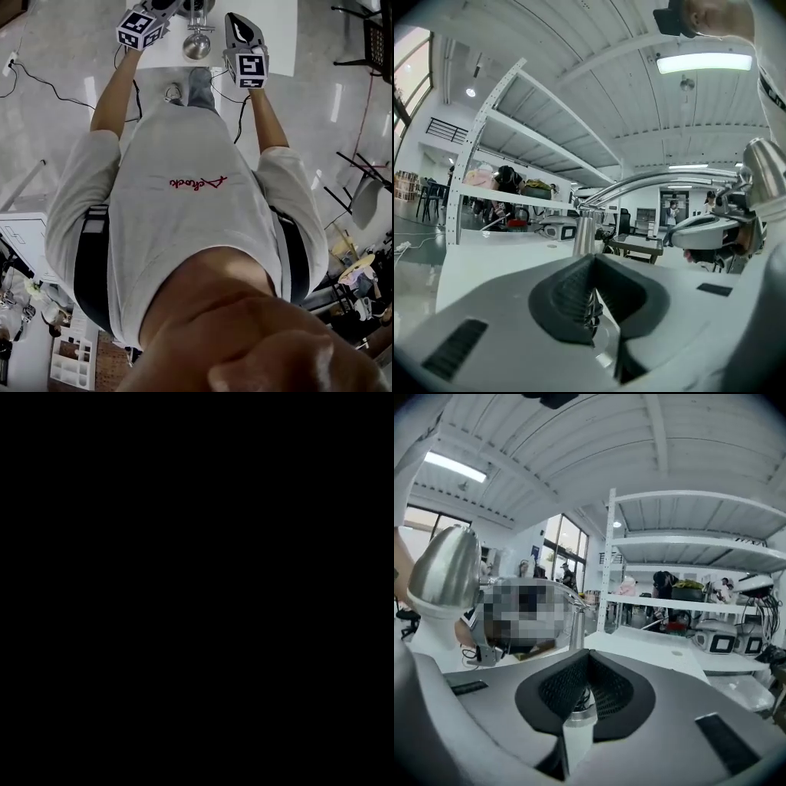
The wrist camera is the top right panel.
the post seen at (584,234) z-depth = 0.13 m
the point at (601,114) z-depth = 1.99 m
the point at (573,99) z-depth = 1.59 m
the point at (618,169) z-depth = 4.66 m
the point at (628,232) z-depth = 3.04 m
